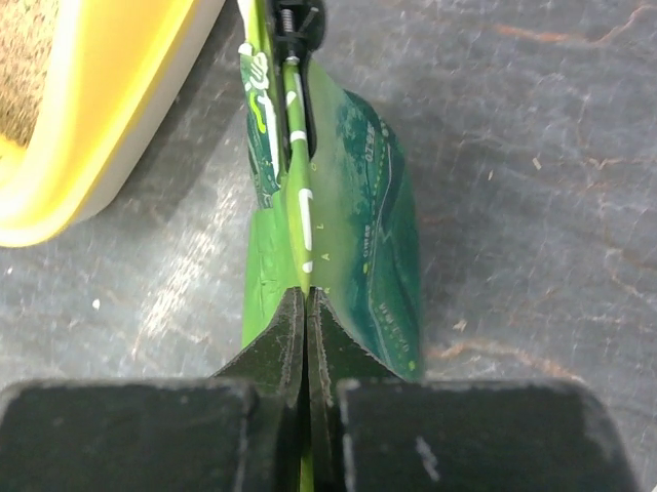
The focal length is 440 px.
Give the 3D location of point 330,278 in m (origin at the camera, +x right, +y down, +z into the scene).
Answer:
(0.000, 0.012, 0.165)

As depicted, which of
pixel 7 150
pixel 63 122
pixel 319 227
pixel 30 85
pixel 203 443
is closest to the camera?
pixel 203 443

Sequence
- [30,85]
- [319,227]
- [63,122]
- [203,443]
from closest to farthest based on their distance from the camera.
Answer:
[203,443], [319,227], [63,122], [30,85]

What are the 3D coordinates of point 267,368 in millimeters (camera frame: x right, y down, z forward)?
(-12, 23, 83)

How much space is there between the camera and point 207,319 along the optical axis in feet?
1.275

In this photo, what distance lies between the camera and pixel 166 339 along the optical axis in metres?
0.394

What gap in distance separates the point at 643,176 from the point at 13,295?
55.9 cm

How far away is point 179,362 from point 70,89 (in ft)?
0.781

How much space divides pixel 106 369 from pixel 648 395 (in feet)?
1.490

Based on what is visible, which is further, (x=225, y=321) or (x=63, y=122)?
(x=225, y=321)

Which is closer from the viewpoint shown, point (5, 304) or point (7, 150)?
point (7, 150)

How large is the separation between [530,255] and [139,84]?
320 mm

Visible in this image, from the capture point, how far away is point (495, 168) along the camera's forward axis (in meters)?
0.357

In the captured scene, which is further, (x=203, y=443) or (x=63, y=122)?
(x=63, y=122)

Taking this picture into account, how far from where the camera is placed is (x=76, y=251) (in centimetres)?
40.5

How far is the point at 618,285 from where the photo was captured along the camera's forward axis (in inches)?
13.60

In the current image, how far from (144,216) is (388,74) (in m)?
0.248

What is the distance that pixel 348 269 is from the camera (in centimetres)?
17.7

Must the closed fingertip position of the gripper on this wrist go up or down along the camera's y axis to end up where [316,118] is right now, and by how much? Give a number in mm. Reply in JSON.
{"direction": "up", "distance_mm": 64}

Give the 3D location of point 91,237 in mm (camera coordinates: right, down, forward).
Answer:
(-221, -8, 403)

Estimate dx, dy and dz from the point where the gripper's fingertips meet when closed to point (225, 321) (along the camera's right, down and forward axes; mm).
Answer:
(-83, 48, 237)

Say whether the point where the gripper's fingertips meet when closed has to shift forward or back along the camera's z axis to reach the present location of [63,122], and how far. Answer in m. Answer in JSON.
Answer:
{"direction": "forward", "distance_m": 0.138}

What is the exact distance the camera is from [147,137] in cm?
37.1

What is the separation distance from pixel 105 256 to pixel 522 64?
0.395 metres

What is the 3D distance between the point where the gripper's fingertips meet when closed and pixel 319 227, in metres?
0.027

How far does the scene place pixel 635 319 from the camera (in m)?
0.344

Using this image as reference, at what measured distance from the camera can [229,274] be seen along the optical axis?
38.6cm
